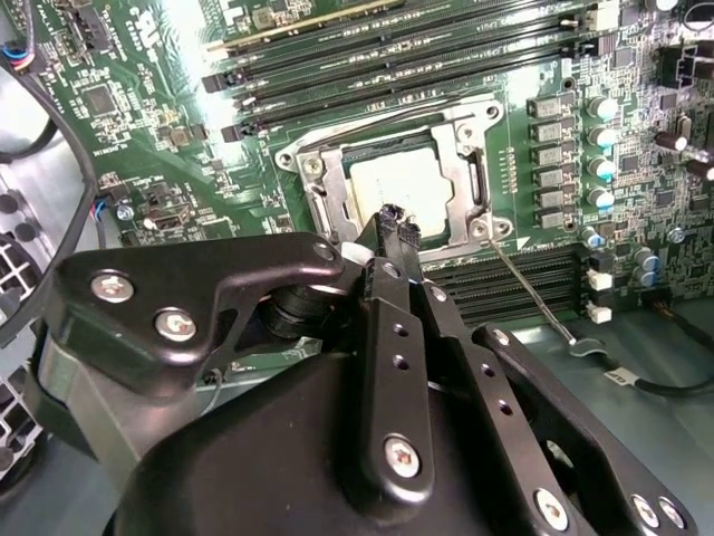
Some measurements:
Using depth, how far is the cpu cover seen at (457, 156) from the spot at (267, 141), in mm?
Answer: 86mm
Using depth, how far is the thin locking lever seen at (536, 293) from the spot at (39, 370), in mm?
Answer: 216mm
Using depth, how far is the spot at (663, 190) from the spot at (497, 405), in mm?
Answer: 178mm
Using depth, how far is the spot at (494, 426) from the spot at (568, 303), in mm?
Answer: 178mm
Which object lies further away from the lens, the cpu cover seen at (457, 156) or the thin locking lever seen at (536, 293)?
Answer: the thin locking lever
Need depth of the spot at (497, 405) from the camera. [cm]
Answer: 8.4cm
